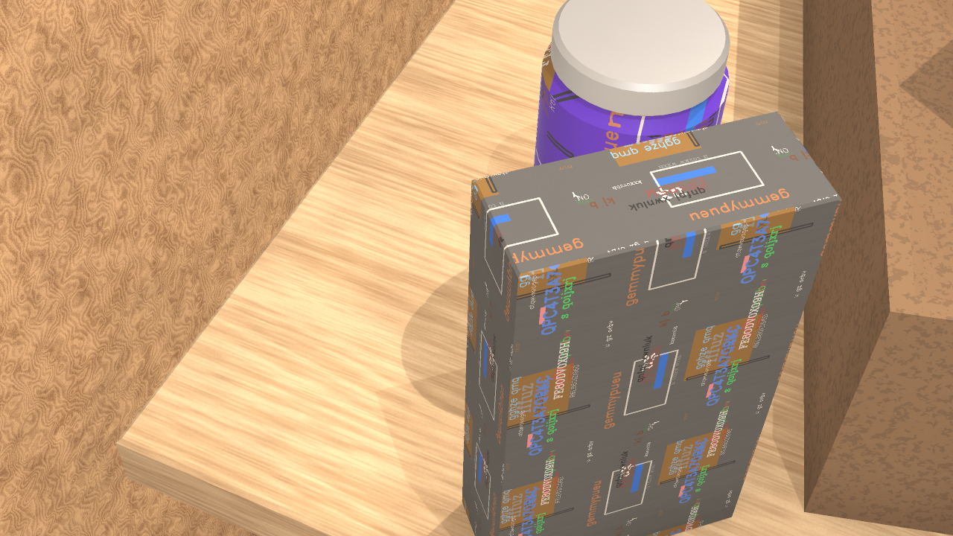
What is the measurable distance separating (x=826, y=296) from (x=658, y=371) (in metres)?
0.143

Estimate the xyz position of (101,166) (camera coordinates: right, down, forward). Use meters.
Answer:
(-0.203, -0.055, 0.687)

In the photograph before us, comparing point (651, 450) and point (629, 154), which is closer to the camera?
point (629, 154)

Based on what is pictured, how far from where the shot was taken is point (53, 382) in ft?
2.343

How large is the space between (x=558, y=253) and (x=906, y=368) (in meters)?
0.144

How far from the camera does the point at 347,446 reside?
492 millimetres

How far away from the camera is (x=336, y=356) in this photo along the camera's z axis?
52.1cm

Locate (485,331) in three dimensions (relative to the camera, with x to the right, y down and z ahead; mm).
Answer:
(3, 19, 373)

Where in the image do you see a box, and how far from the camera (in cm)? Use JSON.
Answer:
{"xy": [634, 327], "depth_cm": 35.9}

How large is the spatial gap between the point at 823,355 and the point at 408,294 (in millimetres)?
174

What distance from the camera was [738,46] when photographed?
65.8 centimetres

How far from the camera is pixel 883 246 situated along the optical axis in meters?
0.409

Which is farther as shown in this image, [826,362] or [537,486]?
[826,362]

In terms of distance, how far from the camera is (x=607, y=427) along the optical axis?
395 millimetres

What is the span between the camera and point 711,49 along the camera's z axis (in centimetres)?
45.8

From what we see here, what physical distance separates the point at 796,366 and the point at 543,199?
0.727 feet

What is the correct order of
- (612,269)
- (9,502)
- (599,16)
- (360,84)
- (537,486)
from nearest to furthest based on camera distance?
(612,269) < (537,486) < (599,16) < (9,502) < (360,84)

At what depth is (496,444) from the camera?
1.299 ft
